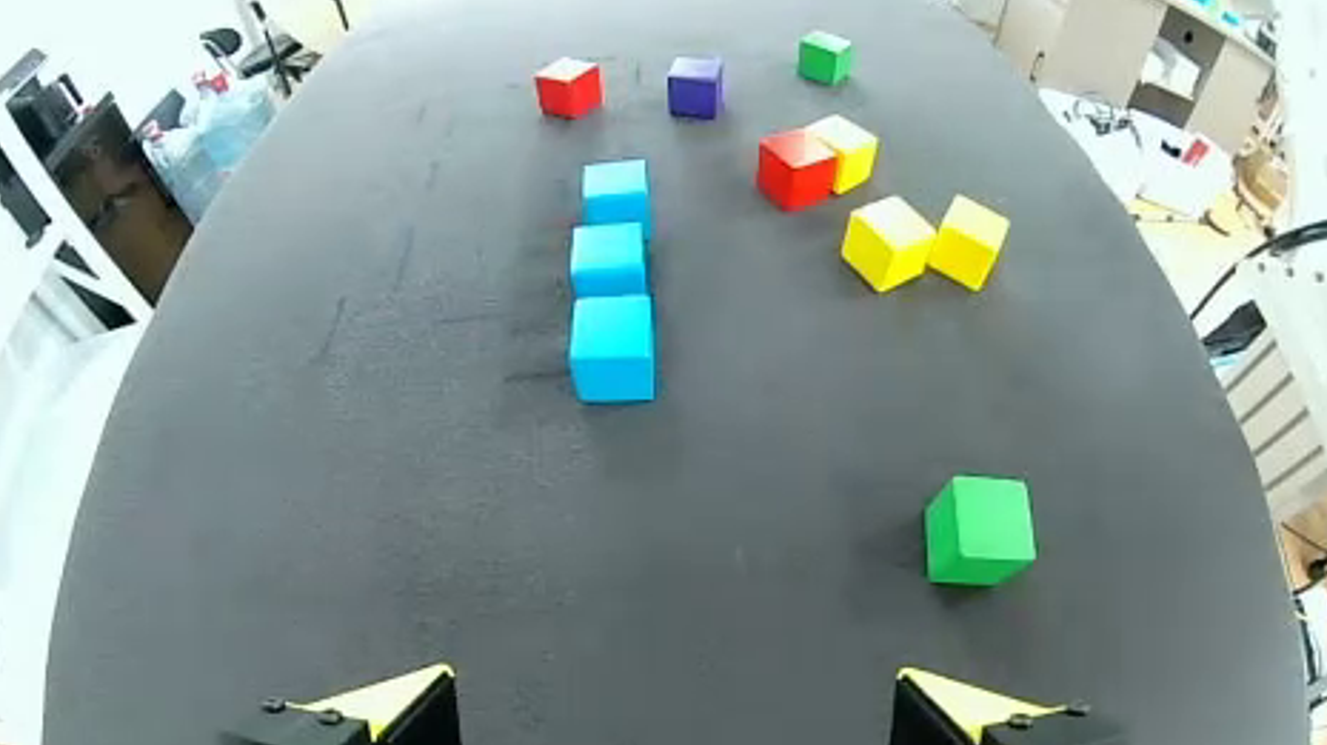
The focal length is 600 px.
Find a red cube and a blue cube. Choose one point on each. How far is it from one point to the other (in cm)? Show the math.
Red cube: pixel (794, 161), depth: about 27.3 cm
Blue cube: pixel (609, 329), depth: about 22.3 cm
Gap across the image: about 13.2 cm
Depth gap = 27.3 - 22.3 = 5.0 cm
Total distance = sqrt(gap across the image^2 + depth gap^2) = sqrt(13.2^2 + 5.0^2) = 14.1 cm
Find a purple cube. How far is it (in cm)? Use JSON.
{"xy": [697, 72], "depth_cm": 31.6}
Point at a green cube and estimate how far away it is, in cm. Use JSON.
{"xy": [977, 523], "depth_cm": 18.4}
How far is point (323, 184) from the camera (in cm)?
33.2
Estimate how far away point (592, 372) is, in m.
0.225
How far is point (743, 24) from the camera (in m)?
0.419
